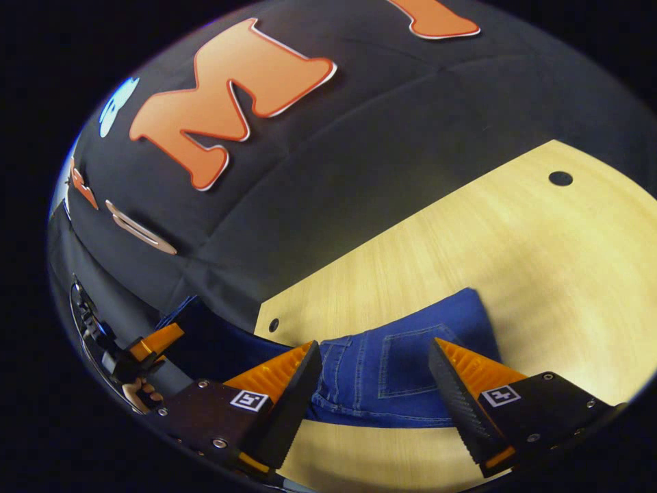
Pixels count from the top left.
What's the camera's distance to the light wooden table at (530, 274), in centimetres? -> Maybe 20.4 cm.
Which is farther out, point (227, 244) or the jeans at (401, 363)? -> Point (227, 244), by depth.
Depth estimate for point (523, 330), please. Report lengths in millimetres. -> Roughly 168 mm.
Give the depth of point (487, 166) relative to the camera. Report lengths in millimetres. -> It's 353 mm away.
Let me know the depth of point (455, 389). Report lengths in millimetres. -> Maybe 71 mm.
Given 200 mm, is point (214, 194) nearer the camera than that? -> No.
